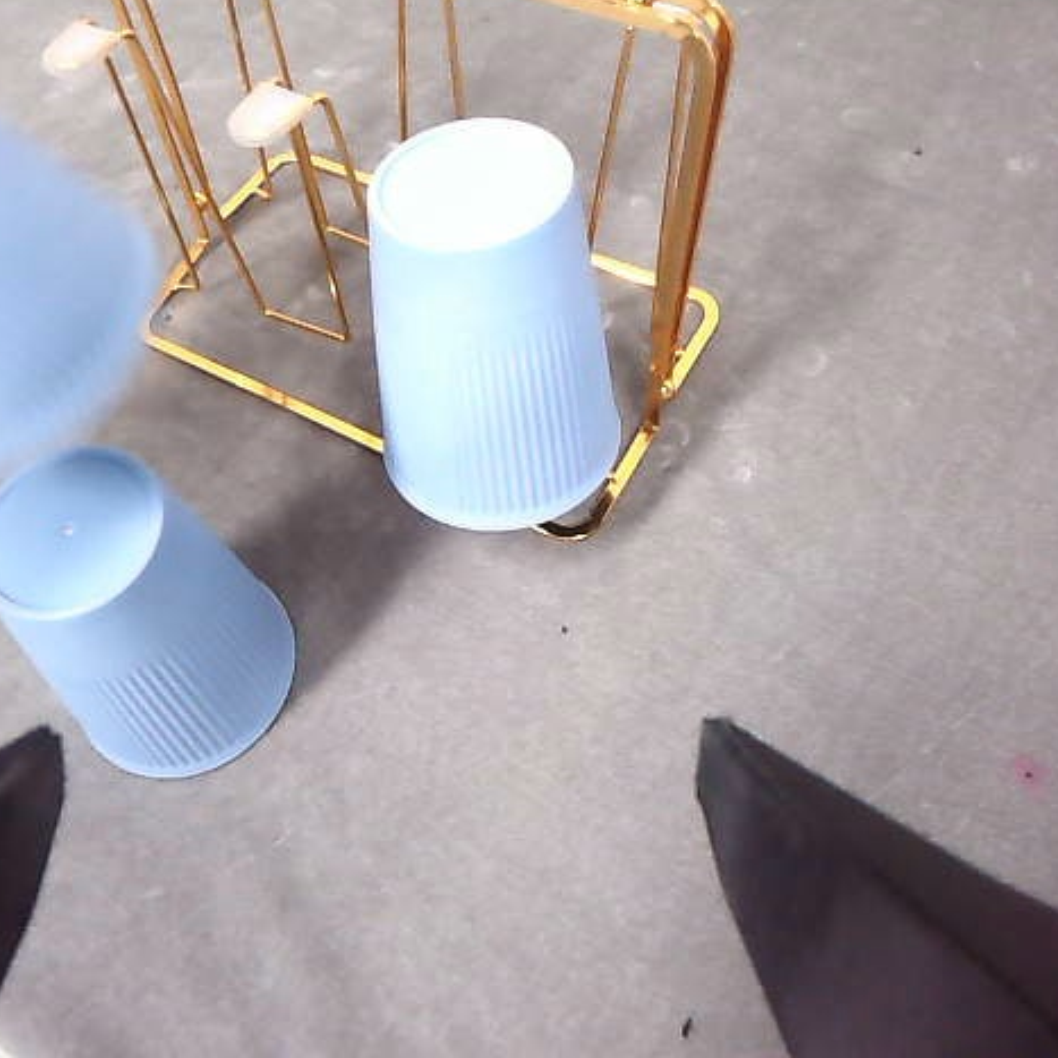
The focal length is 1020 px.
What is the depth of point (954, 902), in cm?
8.0
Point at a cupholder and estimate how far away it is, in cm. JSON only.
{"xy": [272, 397], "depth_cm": 43.3}
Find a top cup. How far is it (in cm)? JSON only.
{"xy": [495, 320], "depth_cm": 27.8}
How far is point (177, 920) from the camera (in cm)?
33.4
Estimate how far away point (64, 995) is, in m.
0.33
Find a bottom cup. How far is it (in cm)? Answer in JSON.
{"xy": [134, 612], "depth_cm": 28.5}
